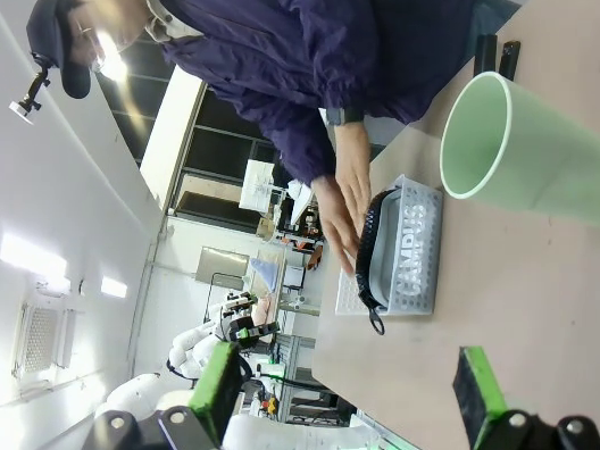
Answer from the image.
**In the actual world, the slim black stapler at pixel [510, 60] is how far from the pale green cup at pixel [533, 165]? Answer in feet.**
1.1 feet

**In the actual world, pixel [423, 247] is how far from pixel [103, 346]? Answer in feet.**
14.8 feet

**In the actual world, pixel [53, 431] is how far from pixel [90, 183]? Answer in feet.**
7.4 feet

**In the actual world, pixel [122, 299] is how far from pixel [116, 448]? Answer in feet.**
17.2 feet

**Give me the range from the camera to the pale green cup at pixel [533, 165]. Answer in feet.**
0.7 feet

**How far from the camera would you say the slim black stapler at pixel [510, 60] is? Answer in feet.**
1.5 feet

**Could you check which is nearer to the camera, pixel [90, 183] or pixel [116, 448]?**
pixel [116, 448]

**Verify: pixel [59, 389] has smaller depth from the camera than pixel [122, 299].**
yes

